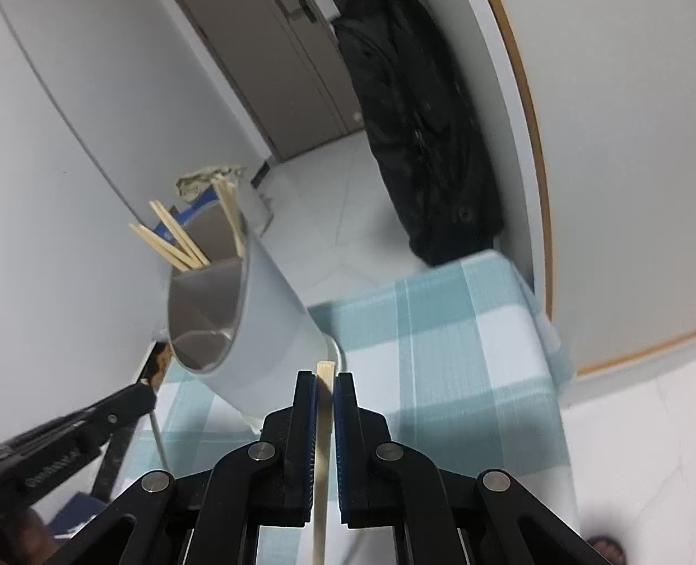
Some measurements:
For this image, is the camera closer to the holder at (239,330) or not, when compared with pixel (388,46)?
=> yes
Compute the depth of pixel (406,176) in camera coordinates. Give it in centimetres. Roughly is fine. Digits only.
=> 44
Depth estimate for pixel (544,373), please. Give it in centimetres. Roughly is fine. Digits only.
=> 22
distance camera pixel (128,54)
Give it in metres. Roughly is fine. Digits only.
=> 1.33
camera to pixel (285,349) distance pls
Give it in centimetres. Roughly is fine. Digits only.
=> 25
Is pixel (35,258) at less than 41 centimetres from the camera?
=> no
